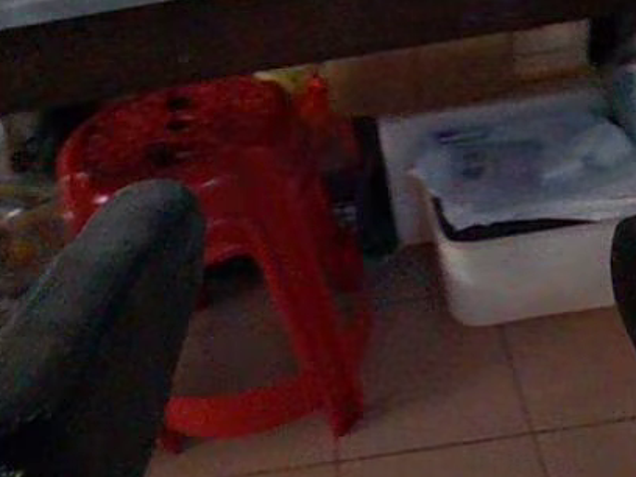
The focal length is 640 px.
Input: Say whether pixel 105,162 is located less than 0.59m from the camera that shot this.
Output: no
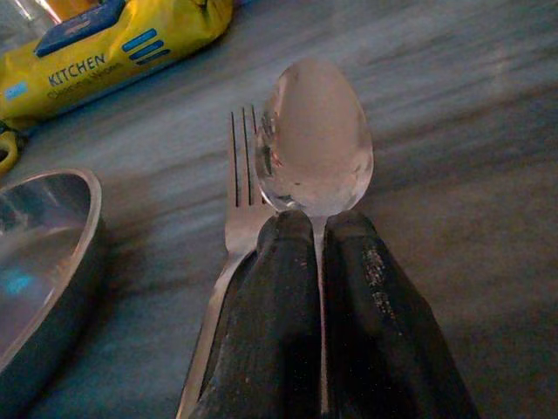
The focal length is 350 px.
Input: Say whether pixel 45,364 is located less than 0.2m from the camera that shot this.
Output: yes
